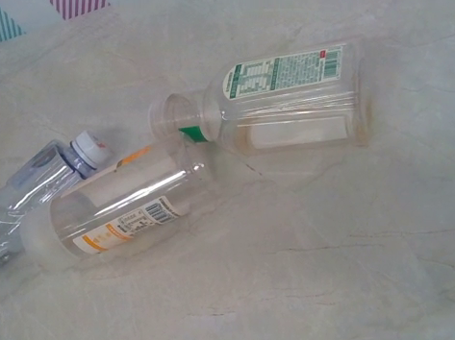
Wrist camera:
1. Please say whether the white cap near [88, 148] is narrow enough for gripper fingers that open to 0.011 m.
nope
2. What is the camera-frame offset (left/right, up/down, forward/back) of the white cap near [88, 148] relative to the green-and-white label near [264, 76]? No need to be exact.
left 0.14 m, then down 0.03 m, then forward 0.09 m
